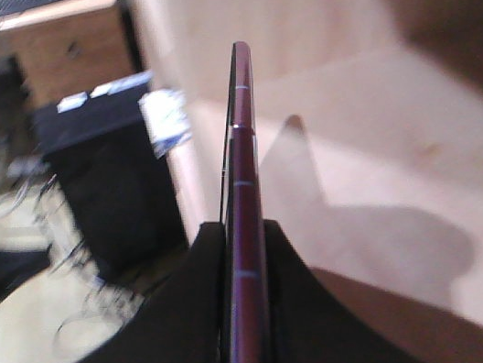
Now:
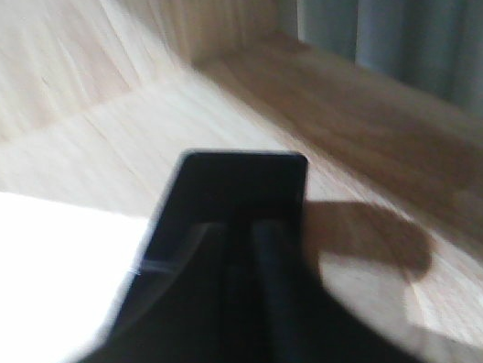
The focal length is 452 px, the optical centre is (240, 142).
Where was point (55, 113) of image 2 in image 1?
[293, 66]
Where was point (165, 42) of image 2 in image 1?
[393, 17]
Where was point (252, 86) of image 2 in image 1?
[469, 67]
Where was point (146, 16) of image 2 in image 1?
out of view
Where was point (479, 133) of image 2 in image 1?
out of view
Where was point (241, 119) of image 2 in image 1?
[460, 96]
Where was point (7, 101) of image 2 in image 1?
[266, 51]
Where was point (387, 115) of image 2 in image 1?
out of view
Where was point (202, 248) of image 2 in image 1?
on the gripper
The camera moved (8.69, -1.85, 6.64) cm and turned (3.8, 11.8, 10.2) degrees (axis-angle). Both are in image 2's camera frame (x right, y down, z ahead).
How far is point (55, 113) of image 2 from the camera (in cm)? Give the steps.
In image 1: (293, 66)
Lens distortion: small
With the camera's turn undone = (293, 66) rotated by (-3.8, -11.8, -10.2) degrees = (188, 97)
Disparity in x = 188 - 55 = 133 px
Pixels from centre = 188 - 240 = -52 px
Depth = (focal length * move right - pixels from centre * move ahead) / disparity = (452 * 8.69 - (-52) * 6.64) / 133 = (3927.88 - (-345.28)) / 133 = 4273.16 / 133 = 32.1 cm
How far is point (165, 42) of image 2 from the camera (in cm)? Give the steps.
In image 1: (393, 17)
Lens distortion: small
With the camera's turn undone = (393, 17) rotated by (-3.8, -11.8, -10.2) degrees = (273, 38)
Disparity in x = 273 - 165 = 108 px
Pixels from centre = 273 - 240 = 33 px
Depth = (focal length * move right - pixels from centre * move ahead) / disparity = (452 * 8.69 - 33 * 6.64) / 108 = (3927.88 - 219.12) / 108 = 3708.76 / 108 = 34.3 cm
